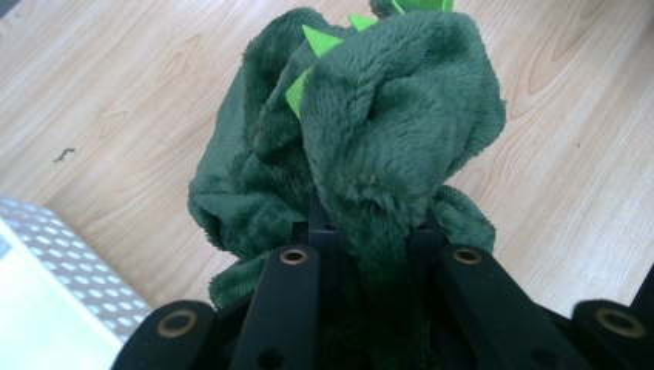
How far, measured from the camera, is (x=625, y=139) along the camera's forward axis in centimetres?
25.7

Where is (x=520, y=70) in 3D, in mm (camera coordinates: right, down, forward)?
(162, -96, 278)

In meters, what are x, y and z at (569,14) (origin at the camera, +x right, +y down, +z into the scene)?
(0.210, -0.148, 0.287)

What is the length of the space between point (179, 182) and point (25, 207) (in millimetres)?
105

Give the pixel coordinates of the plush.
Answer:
[363,145]

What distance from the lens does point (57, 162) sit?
29.1cm

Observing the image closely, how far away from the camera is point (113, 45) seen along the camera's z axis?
1.040 feet

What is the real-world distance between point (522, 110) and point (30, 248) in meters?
0.355

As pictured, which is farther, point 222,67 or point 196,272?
point 222,67

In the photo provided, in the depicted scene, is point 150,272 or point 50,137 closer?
point 150,272

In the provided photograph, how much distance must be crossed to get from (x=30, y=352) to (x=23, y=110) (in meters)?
0.211

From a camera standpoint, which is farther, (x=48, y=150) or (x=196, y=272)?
(x=48, y=150)

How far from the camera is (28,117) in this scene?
0.999 feet

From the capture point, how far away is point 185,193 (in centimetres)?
27.4

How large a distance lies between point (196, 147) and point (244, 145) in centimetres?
18.5

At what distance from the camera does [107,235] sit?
27.2 centimetres

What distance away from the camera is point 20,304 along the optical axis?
0.260m

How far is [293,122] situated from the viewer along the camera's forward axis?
9.7 cm
